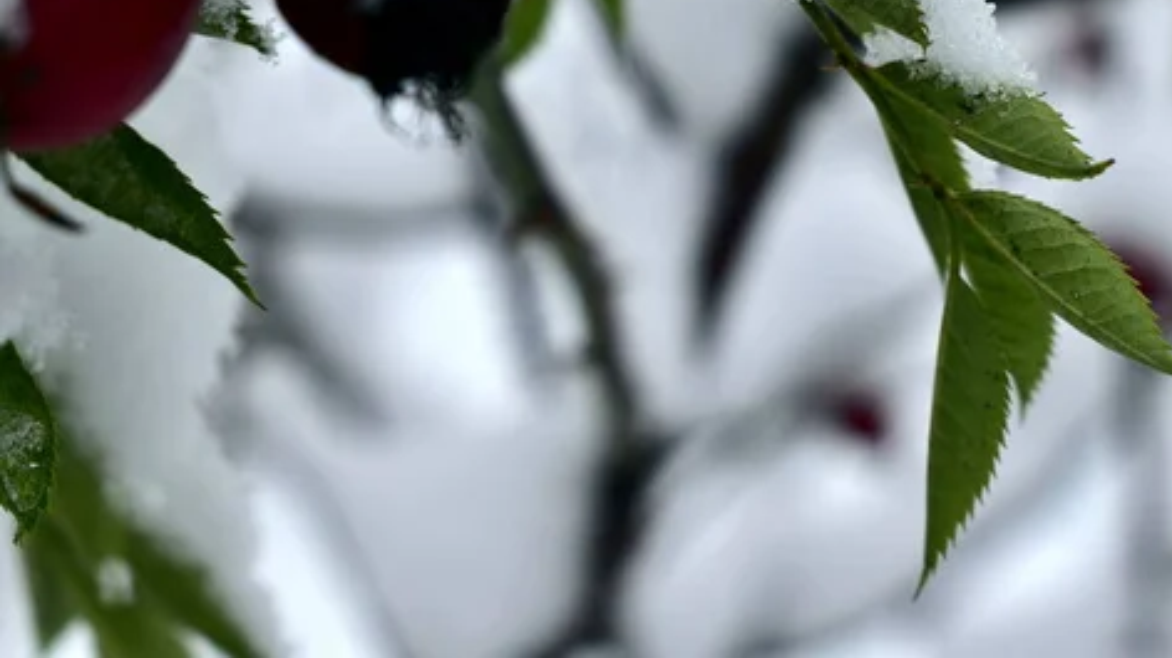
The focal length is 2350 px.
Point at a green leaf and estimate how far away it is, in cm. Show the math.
Pixel: (962, 420)
Edges: (919, 592), (977, 294)
Apparent size = sqrt((977 - 919)**2 + (592 - 294)**2) = 304 px
Actual size ~ 2.0 cm
Depth = focal length * actual size / apparent size = 2350 * 2.0 / 304 = 15.5 cm
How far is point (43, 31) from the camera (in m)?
0.125
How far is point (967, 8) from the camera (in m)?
0.145
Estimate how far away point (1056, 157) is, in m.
0.146
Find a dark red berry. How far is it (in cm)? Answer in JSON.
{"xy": [398, 18], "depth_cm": 12.7}
